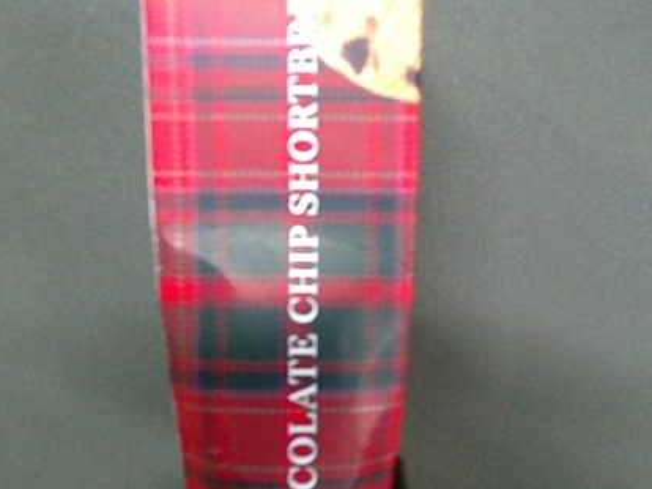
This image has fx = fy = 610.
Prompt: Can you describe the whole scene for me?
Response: A shiny red tartan package with white lettering stretches from the top to the bottom of the view, against a plain dark grey background. Part of a cookie with dark chips is pictured near its upper right edge. The image is a bit blurry, and the package runs out of view at the top and bottom.

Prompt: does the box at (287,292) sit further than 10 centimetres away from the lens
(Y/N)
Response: N

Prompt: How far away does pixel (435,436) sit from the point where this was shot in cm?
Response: Depth: 18 centimetres.

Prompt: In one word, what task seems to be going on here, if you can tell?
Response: Unclear

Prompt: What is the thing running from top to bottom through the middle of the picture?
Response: A packet of chocolate chip shortbread

